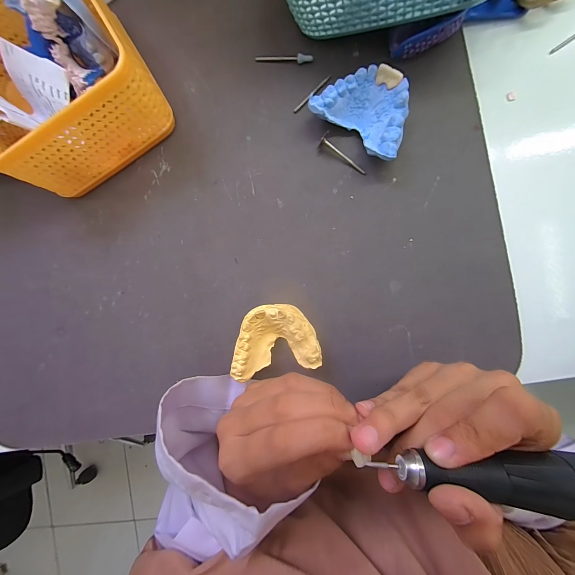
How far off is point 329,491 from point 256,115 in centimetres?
32.8

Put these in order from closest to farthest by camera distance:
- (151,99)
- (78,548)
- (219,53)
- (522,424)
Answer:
(522,424)
(151,99)
(219,53)
(78,548)

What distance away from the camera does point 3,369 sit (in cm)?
23.6

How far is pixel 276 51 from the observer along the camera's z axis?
20.8 centimetres

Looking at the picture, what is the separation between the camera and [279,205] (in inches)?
8.26

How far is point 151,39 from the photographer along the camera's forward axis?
21.8 centimetres

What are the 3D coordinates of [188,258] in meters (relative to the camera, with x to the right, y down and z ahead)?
(-0.087, -0.025, 0.218)

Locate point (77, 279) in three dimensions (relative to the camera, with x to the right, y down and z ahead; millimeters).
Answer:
(-196, -8, 230)

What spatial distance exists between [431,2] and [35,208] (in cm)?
35.8

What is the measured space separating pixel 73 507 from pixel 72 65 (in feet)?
5.728

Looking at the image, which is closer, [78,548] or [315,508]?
[315,508]

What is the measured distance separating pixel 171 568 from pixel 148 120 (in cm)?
38.4

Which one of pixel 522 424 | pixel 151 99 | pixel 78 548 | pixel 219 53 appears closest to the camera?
pixel 522 424

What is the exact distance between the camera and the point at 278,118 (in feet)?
0.689

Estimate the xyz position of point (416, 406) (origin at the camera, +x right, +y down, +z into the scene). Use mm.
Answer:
(68, 63, 130)

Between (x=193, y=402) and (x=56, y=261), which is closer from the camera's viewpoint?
(x=193, y=402)

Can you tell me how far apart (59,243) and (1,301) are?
0.263ft

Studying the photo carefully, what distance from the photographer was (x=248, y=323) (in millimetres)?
189

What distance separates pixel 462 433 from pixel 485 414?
0.52 inches

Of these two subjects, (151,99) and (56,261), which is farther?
(56,261)

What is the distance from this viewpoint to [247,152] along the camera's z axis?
0.213 metres

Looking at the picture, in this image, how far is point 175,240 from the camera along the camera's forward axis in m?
0.217

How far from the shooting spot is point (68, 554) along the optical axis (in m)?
1.125
